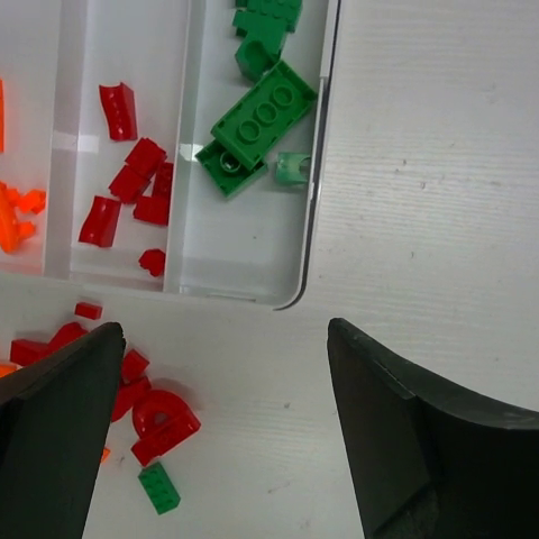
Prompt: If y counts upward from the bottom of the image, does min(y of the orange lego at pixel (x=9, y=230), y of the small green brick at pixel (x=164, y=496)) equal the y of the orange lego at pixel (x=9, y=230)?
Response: No

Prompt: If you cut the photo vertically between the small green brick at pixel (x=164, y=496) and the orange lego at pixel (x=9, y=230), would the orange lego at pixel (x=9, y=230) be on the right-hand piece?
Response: No

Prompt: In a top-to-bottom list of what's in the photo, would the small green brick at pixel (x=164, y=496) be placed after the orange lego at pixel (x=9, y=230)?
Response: Yes

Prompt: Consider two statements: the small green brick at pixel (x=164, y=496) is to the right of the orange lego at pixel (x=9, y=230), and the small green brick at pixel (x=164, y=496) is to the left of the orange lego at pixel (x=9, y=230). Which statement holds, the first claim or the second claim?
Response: The first claim

